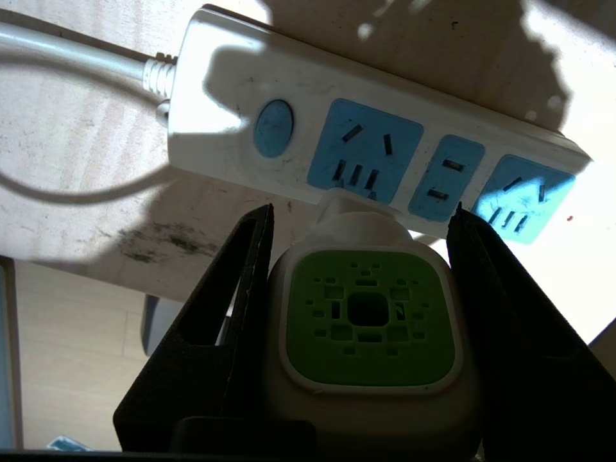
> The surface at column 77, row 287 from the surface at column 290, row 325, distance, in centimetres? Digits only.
127.8
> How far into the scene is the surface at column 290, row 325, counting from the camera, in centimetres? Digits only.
8.4
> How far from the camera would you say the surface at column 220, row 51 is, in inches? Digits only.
5.8
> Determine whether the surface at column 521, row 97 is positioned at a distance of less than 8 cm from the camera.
No.
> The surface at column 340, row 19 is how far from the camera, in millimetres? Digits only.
164
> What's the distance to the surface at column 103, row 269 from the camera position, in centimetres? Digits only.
21.3
